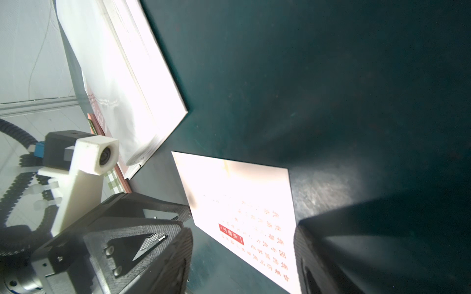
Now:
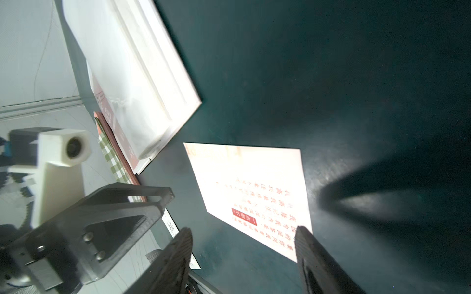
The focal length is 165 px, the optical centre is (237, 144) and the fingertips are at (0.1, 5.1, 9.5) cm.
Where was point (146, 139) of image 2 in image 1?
[135, 145]
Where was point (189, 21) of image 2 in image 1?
[175, 26]
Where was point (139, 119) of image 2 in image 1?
[129, 124]
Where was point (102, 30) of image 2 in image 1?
[93, 33]
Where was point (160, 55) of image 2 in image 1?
[148, 61]
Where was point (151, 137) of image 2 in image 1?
[140, 143]
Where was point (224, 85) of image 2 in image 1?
[210, 95]
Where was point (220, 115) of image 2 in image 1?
[206, 126]
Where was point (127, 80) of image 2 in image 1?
[117, 84]
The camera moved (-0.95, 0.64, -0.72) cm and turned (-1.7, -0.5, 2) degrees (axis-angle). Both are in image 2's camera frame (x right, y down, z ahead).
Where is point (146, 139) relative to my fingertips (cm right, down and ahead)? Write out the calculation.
Same point in image 1: (135, 145)
Lens distortion: small
Without the rotation = (135, 145) rotated by (1.7, 0.5, -2) degrees = (137, 144)
Shift in x = 137 - 146 = -9 px, too small to triangulate
Estimated depth ~ 22.6 cm
Right of the camera = (x - centre x) * depth / focal length = (146 - 237) * 22.6 / 165 = -12.5 cm
Down from the camera = (y - centre y) * depth / focal length = (139 - 144) * 22.6 / 165 = -0.7 cm
From the fingertips = (right, down, depth) - fingertips = (-12.5, -0.7, 22.6) - (0.1, 5.1, 9.5) = (-12.6, -5.8, 13.1) cm
Is that point where the fingertips would close? no
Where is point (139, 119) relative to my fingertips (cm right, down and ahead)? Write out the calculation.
Same point in image 1: (129, 124)
Lens distortion: small
Without the rotation = (129, 124) rotated by (1.7, 0.5, -2) degrees = (130, 123)
Shift in x = 130 - 139 = -9 px, too small to triangulate
Estimated depth ~ 21.8 cm
Right of the camera ~ -12.9 cm
Down from the camera ~ -3.1 cm
From the fingertips = (right, down, depth) - fingertips = (-12.9, -3.1, 21.8) - (0.1, 5.1, 9.5) = (-13.0, -8.2, 12.3) cm
Is that point where the fingertips would close? no
